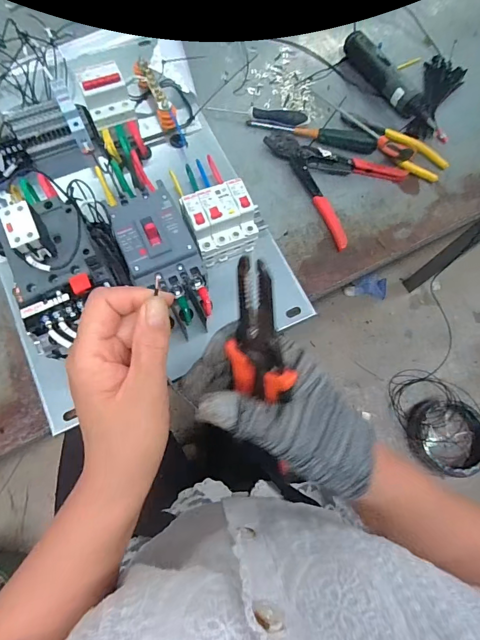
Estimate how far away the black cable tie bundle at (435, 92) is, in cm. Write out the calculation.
Edge pixels: (448, 59), (423, 139)
Physical span parallel to the image plane ~ 12.9 cm
Span in the image = sqrt((448 - 423)**2 + (139 - 59)**2) = 84 px
Focal length ~ 380 px
Depth = focal length * physical span / span in the image = 380 * 12.9 / 84 = 58.4 cm
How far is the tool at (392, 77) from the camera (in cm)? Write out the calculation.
Edge pixels: (347, 36), (433, 130)
Physical span parallel to the image plane ~ 19.3 cm
Span in the image = sqrt((433 - 347)**2 + (130 - 36)**2) = 127 px
Depth = focal length * physical span / span in the image = 380 * 19.3 / 127 = 57.7 cm
